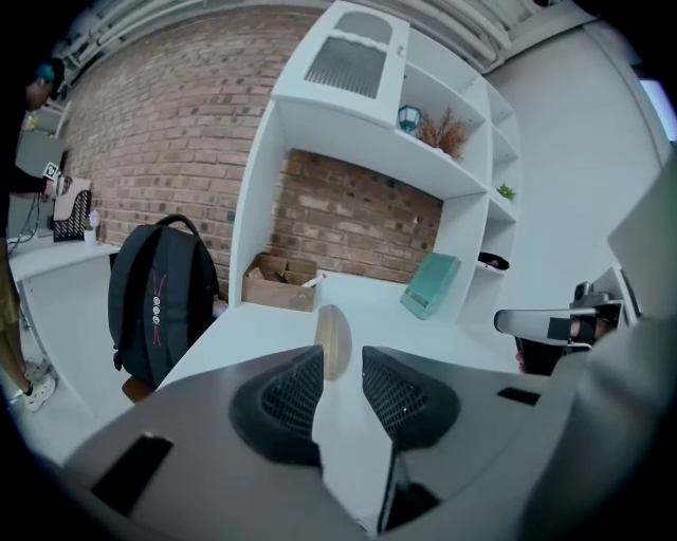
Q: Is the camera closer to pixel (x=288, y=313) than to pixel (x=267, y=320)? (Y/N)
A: N
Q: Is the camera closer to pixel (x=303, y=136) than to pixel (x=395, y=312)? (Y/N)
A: Y
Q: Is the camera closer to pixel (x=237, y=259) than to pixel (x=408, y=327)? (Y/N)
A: Y
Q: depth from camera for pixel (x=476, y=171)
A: Looks like 430 mm.
